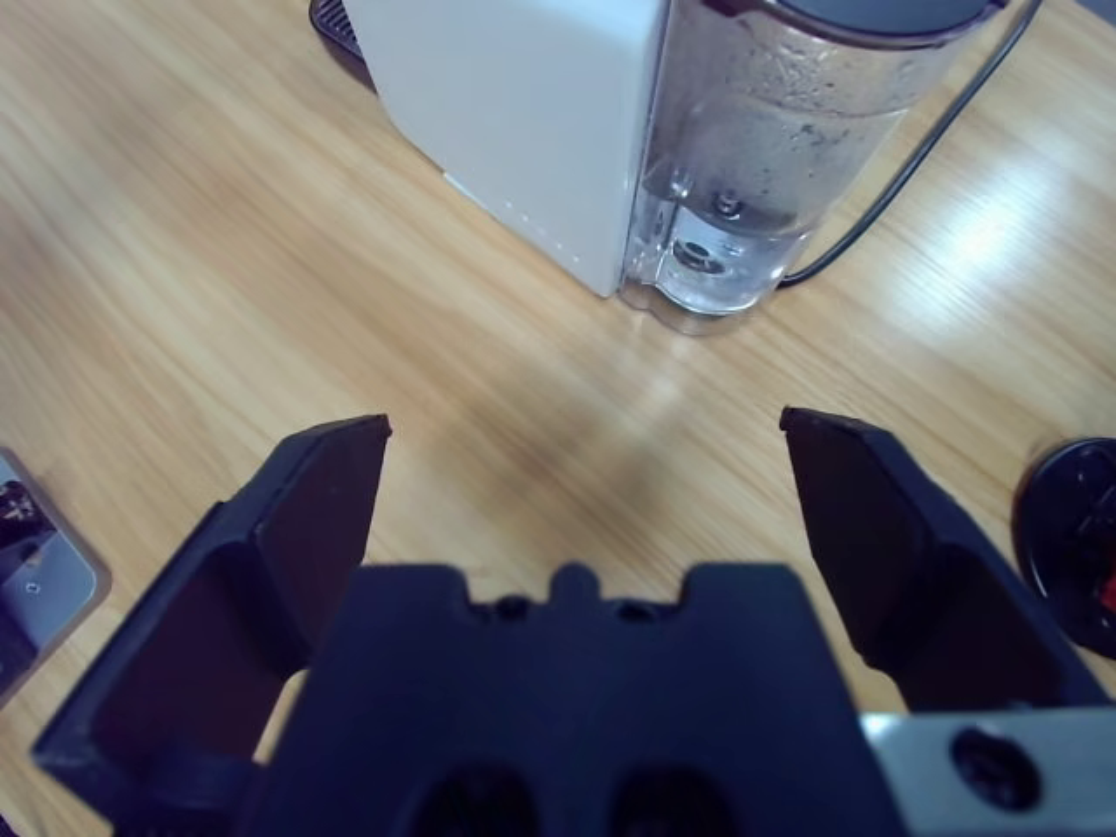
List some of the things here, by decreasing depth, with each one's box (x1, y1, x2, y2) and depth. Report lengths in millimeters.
- round black plastic base: [1013, 438, 1116, 659], 250 mm
- white coffee machine: [345, 0, 1006, 331], 182 mm

